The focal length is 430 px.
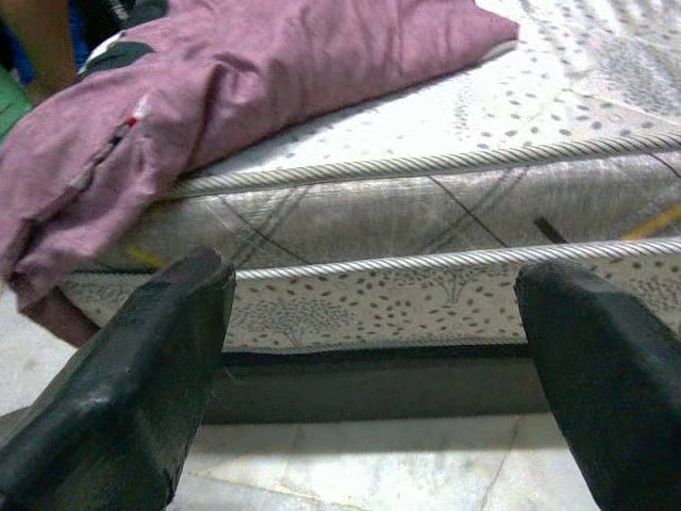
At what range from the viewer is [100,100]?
351 mm

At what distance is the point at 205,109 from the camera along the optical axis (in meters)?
0.281

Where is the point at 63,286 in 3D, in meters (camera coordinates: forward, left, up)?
(0.359, 0.231, -0.030)

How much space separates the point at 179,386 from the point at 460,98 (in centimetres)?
32.8

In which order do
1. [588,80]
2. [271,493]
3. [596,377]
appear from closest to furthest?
1. [596,377]
2. [588,80]
3. [271,493]

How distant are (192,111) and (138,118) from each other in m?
0.035

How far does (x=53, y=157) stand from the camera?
286mm

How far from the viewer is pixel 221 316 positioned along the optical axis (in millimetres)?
92

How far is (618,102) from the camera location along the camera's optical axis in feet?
1.026

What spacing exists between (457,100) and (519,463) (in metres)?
0.462

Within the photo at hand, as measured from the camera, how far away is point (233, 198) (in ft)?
0.998

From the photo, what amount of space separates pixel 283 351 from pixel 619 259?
307mm

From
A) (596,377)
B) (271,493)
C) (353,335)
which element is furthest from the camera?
(271,493)

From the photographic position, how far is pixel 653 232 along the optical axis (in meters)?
0.298

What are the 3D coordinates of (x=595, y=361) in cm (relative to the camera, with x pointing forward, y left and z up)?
(7.0, -4.2, -1.8)

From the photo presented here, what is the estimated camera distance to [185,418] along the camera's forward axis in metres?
0.073

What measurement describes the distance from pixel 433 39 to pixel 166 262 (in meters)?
0.275

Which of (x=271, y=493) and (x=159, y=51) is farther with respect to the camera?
(x=271, y=493)

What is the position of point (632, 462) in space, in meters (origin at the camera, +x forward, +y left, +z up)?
(0.063, -0.043, -0.031)

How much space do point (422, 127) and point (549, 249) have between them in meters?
0.127

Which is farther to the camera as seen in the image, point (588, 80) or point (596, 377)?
point (588, 80)

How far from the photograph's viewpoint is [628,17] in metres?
0.390

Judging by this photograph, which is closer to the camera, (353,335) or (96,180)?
(96,180)
